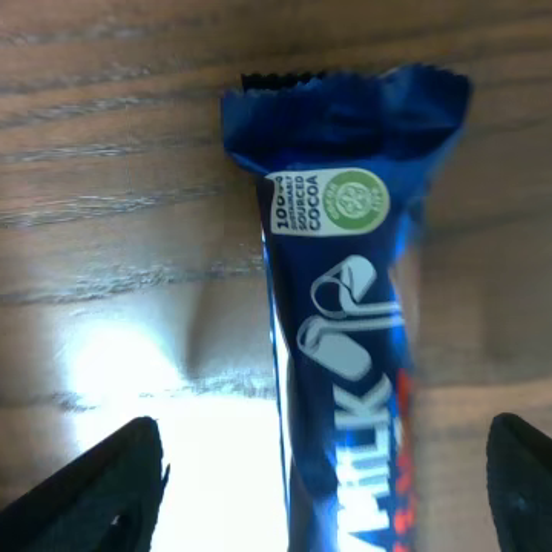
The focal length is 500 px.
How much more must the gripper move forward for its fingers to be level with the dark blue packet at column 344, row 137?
0.7 cm.
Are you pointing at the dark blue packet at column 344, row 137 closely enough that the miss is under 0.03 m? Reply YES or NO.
NO.
